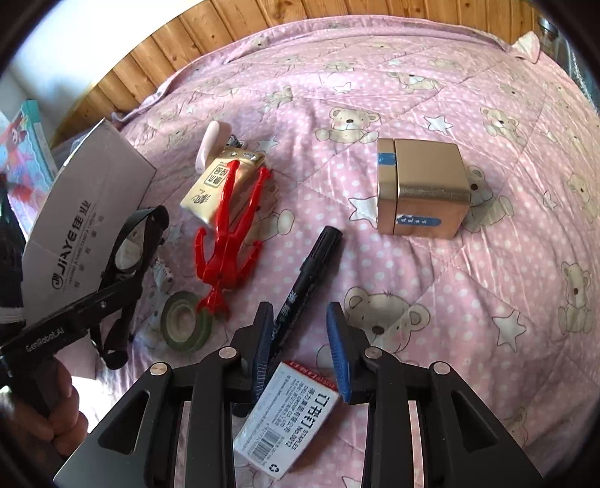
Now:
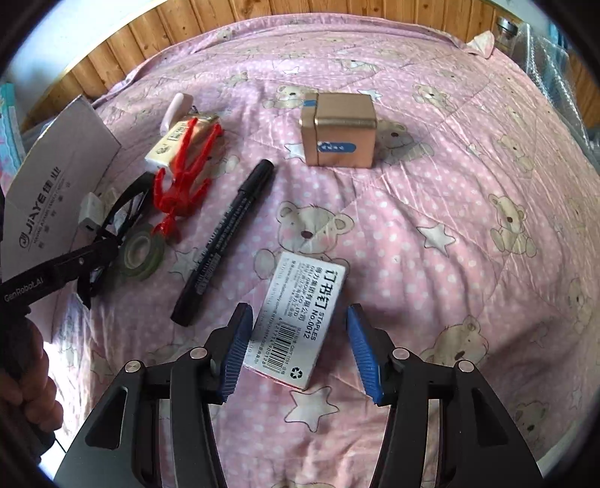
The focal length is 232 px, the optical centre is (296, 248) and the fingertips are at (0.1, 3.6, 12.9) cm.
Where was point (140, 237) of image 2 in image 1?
[182, 304]
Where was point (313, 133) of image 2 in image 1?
[393, 204]
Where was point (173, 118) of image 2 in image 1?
[209, 152]
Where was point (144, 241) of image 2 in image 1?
[187, 310]
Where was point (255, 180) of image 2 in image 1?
[321, 258]
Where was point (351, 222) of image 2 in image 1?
[427, 315]
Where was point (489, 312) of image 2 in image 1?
[537, 402]
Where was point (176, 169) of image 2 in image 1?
[218, 229]
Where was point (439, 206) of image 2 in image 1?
[516, 288]
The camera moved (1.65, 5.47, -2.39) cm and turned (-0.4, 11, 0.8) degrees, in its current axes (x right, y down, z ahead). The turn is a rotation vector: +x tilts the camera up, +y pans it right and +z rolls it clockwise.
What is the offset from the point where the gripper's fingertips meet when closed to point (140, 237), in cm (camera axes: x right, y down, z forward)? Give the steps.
Same point in image 1: (182, 304)
Lens distortion: too large to triangulate
Estimated depth ≈ 16.5 cm
Right of the camera ≈ -13.4 cm
Down from the camera ≈ -1.0 cm
Offset = (right, down, depth) − fingertips = (-13.4, -1.0, 16.5) − (0.1, 3.6, 12.9) = (-13.5, -4.6, 3.6) cm
Would closing now pinch that exact spot? no
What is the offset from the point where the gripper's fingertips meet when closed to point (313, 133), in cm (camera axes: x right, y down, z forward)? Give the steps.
Same point in image 1: (393, 204)
Lens distortion: too large to triangulate
Estimated depth ≈ 14.4 cm
Right of the camera ≈ 1.1 cm
Down from the camera ≈ -7.9 cm
Offset = (right, down, depth) − fingertips = (1.1, -7.9, 14.4) − (0.1, 3.6, 12.9) = (1.0, -11.5, 1.5) cm
Would closing now pinch that exact spot? no
